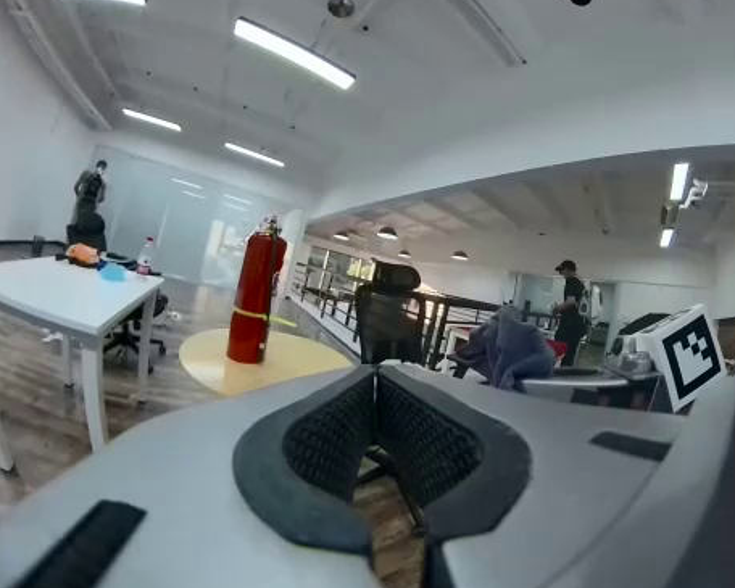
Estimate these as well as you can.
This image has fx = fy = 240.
Question: The spot at [518, 121] — depth (metres)? Answer in JSON.
Answer: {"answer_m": 1.65}

Question: camera distance: the extinguisher near [255, 297] less than the spot at [458, 281]? Answer in JSON.
Answer: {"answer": true}

Question: Kindly provide the distance between the spot at [495, 140] and the extinguisher near [255, 297]. In metres, please. Answer in JSON.
Answer: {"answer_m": 2.43}

Question: distance camera the spot at [200, 318]
In metres, please. Answer in JSON.
Answer: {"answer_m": 2.99}

Question: Tell me how much more distant the spot at [181, 147] is than the spot at [249, 76]. In metres, please. Answer in JSON.
Answer: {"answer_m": 1.31}

Question: Would you say the spot at [184, 153] is behind the spot at [495, 140], depth-wise, from the camera's view? Answer in JSON.
Answer: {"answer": true}

Question: How far does the spot at [458, 281] sit from the spot at [249, 76] (metres)? Answer in JSON.
Answer: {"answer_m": 6.29}

Question: Distance of the spot at [200, 318] relative to the spot at [518, 121] (metres)? Answer in JSON.
Answer: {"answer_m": 4.33}

